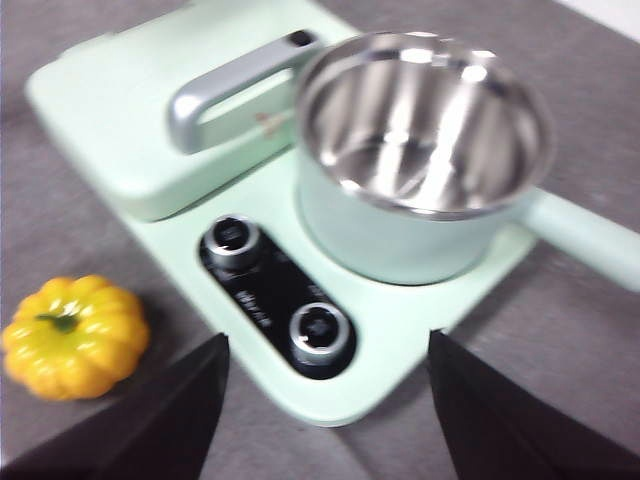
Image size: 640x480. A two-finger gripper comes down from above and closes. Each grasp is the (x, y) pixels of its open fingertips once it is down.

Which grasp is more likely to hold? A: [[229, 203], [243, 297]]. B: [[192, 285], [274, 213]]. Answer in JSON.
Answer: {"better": "A", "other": "blocked"}

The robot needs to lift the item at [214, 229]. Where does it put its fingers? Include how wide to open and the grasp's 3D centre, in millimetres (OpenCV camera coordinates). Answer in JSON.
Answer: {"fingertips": [[230, 206], [239, 293]], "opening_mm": 70, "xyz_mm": [-63, 6, 307]}

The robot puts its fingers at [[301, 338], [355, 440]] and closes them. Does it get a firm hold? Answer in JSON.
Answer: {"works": false, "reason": "finger_hits_object"}

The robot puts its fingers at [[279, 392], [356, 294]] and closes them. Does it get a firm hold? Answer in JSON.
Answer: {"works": false, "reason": "blocked"}

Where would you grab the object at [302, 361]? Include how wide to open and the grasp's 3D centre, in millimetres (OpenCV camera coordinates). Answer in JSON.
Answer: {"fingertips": [[275, 333], [362, 346]], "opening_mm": 54, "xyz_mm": [-6, 62, 277]}

